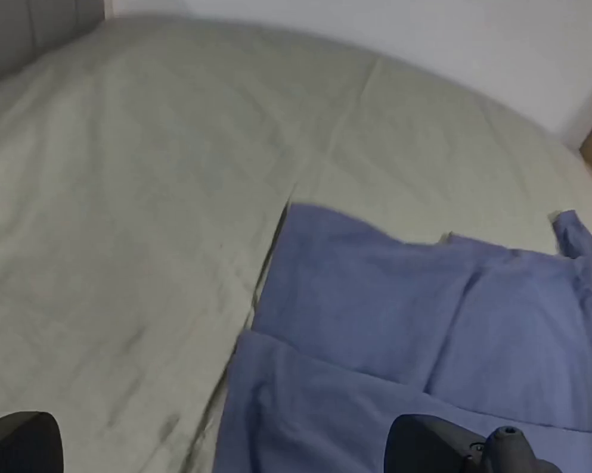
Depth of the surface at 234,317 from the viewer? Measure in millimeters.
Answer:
222 millimeters
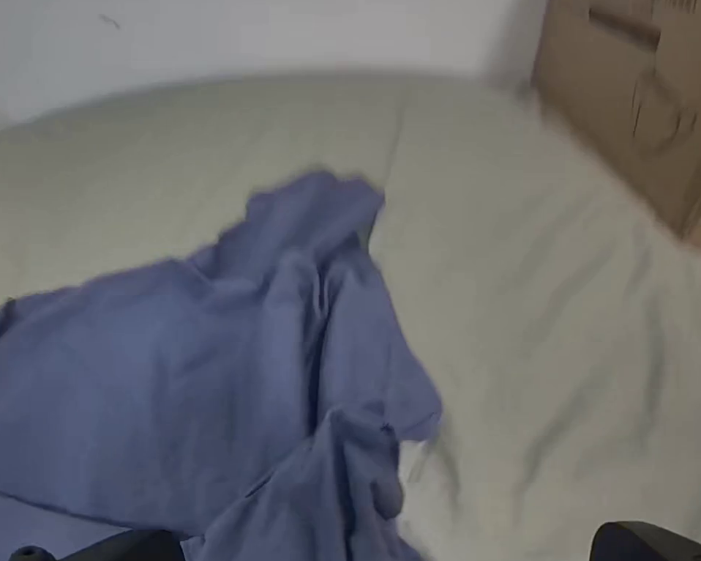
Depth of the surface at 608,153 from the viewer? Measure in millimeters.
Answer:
578 millimeters
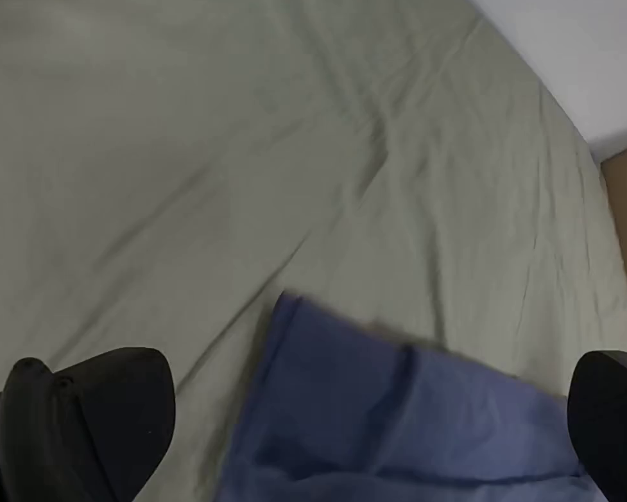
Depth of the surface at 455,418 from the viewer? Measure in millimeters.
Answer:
264 millimeters
